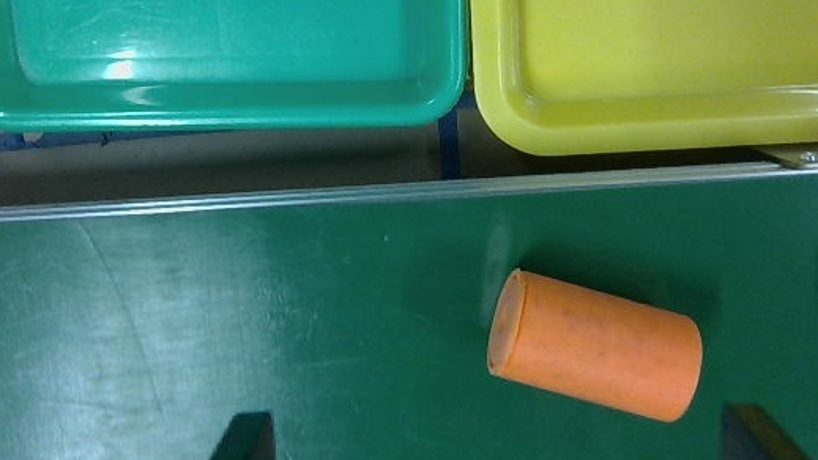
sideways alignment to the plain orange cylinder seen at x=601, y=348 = Right: 5.6 centimeters
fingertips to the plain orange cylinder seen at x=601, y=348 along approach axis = 14.6 centimeters
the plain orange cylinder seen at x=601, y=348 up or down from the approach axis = Down
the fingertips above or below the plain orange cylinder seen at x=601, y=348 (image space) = Below
